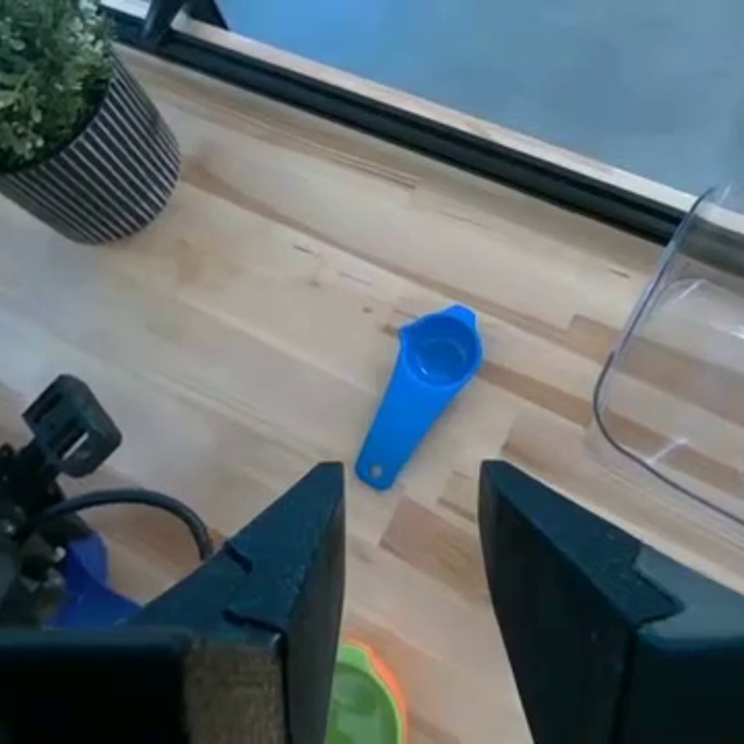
**Question:** Moving the center of a region of interest from the potted plant over to the blue measuring cup, is the horizontal move to the right or left?
**Answer:** right

**Question:** If the camera swivels sideways, in which direction, left or right, does the potted plant get centred before it is lost?
**Answer:** left

